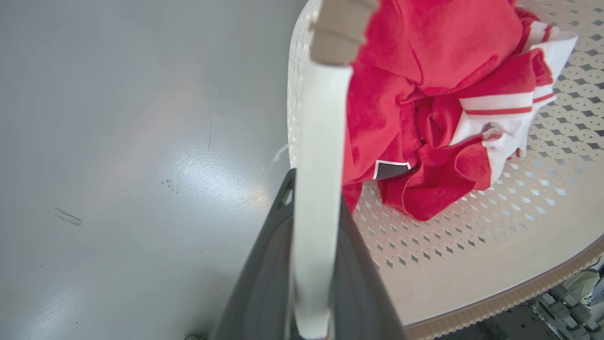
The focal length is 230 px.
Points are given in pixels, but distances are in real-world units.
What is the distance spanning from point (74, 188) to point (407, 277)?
27.9 centimetres

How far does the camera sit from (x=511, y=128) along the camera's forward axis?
16.3 centimetres

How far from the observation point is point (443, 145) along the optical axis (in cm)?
17.5

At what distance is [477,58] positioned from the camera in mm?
135

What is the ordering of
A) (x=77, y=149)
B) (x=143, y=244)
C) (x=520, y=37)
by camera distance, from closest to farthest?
1. (x=520, y=37)
2. (x=77, y=149)
3. (x=143, y=244)

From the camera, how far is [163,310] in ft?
0.932

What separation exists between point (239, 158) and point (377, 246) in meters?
0.146

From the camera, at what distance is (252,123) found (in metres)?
0.210

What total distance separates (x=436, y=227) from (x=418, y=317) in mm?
80

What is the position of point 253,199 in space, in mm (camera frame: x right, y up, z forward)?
(-51, -40, 248)

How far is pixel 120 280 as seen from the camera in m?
0.242

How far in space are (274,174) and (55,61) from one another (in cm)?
18.8

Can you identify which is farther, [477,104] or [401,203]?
[401,203]

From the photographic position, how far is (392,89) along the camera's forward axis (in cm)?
13.1

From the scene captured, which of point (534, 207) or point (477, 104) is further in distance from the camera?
point (534, 207)

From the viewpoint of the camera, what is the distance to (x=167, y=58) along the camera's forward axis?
169mm

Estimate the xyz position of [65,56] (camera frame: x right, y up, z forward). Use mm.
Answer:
(-161, 72, 148)

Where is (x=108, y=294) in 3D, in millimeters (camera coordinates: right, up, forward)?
(-217, -149, 247)

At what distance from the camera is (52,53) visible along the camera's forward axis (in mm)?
144

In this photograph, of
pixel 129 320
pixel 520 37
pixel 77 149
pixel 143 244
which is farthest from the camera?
pixel 129 320

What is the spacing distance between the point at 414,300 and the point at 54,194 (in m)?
0.295

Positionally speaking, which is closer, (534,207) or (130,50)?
(130,50)

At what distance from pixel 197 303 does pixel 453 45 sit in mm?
374
